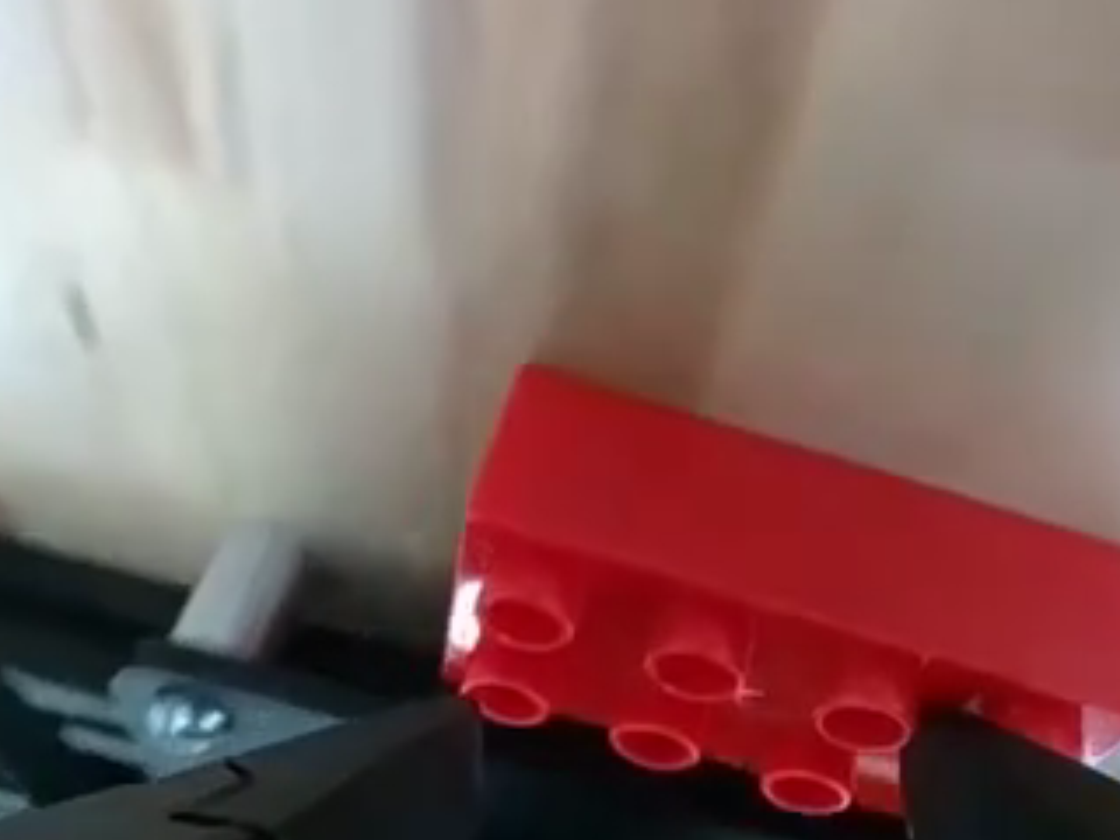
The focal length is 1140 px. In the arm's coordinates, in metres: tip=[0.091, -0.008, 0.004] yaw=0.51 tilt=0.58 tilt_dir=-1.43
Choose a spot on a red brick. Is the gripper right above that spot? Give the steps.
Red brick: at (806, 628)
Spot straight below the gripper: (696, 744)
Error right in the image: about 0.008 m
Error up in the image: about 0.018 m
Image right, in the arm's axes = (cos(yaw), sin(yaw)) = (cos(0.51), sin(0.51)) = (0.873, 0.488)
Image up, in the arm's axes = (-sin(yaw), cos(yaw)) = (-0.488, 0.873)
Move = error right * image right + error up * image up = 0.008 * (0.873, 0.488) + 0.018 * (-0.488, 0.873) = (-0.002, 0.020) m
Target = tip + move = (0.091, -0.008) + (-0.002, 0.020) = (0.089, 0.012) m
Length of the move = sqrt((-0.002)^2 + 0.020^2) = 0.02010 m
Lined up (within 0.02 m)? 0.02010 >= 0.02, so no
